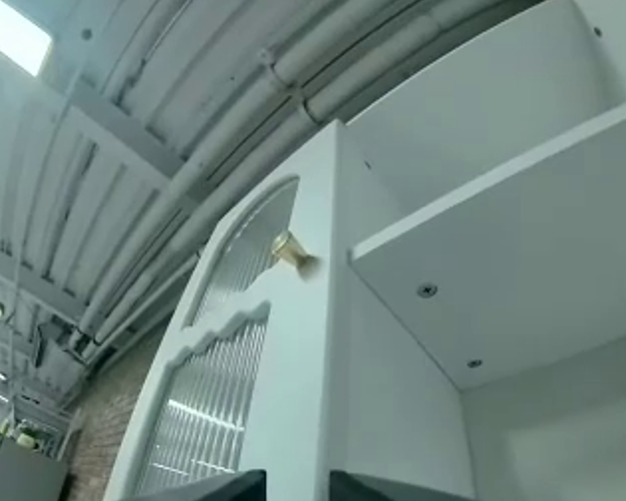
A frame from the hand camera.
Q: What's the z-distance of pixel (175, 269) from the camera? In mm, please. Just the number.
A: 1508
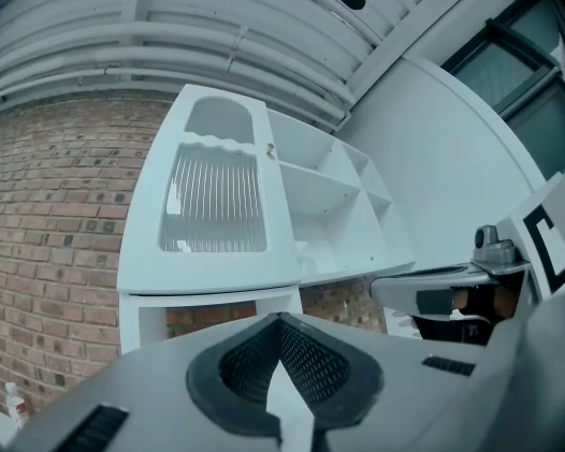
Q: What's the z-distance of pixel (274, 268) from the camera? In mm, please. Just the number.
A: 274
